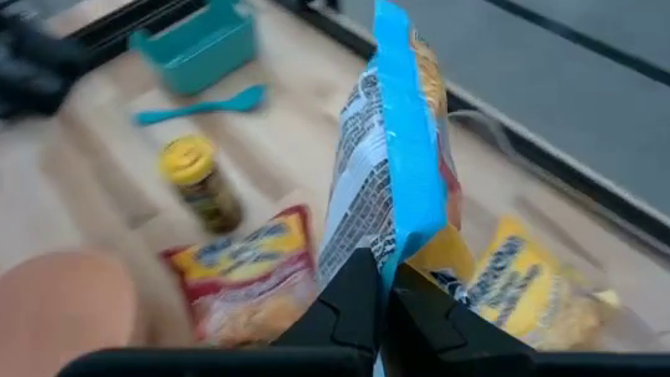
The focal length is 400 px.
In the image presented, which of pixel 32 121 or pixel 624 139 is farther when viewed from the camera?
pixel 624 139

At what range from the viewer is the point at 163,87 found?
0.56 m

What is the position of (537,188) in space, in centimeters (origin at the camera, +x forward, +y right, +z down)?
(42.3, 21.4, 0.0)

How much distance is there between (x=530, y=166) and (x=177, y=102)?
0.44m

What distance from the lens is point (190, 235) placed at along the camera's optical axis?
429mm

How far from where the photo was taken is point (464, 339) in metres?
0.06

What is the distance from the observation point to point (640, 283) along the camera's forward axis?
0.36 meters

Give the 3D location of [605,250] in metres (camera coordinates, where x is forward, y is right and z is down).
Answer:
(0.380, 0.259, 0.060)

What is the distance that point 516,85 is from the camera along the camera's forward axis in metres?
1.68

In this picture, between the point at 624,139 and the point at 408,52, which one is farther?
the point at 624,139

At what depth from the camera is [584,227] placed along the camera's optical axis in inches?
15.55

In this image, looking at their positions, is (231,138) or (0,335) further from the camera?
(231,138)

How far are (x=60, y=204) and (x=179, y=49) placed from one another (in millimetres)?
265

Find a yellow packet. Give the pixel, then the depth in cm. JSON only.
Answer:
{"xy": [512, 290], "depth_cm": 30.9}

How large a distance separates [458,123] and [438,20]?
167.2cm

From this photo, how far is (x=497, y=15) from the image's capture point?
6.324 feet

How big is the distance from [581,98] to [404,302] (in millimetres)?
1849

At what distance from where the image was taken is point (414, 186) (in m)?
0.10
